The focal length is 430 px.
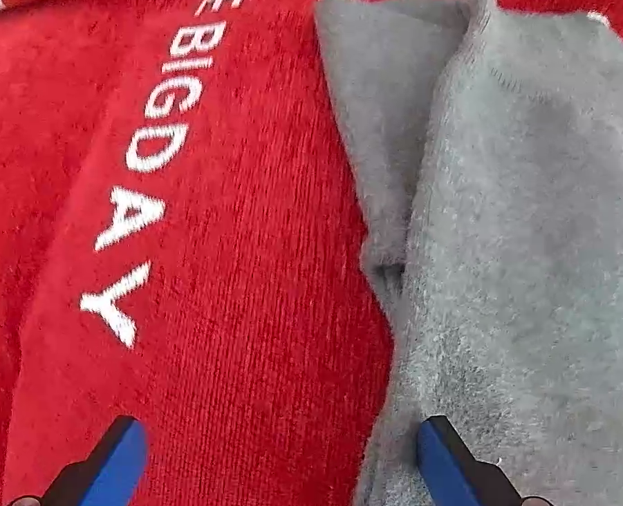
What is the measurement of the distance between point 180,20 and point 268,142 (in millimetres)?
139

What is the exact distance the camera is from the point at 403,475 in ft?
0.350

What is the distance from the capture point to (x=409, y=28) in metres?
0.189

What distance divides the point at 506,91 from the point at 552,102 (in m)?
0.026

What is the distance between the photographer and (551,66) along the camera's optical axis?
0.619 ft

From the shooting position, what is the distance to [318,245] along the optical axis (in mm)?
157

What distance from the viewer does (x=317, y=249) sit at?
0.514 feet

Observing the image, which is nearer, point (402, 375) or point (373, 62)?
point (402, 375)

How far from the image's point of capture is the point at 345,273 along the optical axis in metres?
0.152

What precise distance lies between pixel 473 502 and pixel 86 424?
138 mm

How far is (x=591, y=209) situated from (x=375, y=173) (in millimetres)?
90

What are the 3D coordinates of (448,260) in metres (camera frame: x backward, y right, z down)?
(-0.133, 0.044, 0.002)

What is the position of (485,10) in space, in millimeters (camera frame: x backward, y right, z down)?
(-191, 95, -134)

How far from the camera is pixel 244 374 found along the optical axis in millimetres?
140

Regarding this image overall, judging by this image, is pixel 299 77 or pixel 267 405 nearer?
pixel 267 405

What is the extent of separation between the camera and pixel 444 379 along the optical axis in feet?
0.398

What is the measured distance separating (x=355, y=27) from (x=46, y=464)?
23.9cm

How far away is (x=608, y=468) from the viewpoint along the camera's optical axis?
109 millimetres

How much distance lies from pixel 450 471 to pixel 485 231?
0.085 m

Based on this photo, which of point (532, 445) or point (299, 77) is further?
point (299, 77)

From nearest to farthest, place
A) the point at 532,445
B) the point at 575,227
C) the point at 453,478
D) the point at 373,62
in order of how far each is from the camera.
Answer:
the point at 453,478, the point at 532,445, the point at 575,227, the point at 373,62

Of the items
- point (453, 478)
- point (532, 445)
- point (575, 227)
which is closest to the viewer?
point (453, 478)

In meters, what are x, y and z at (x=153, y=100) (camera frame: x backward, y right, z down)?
(-0.207, -0.082, -0.083)
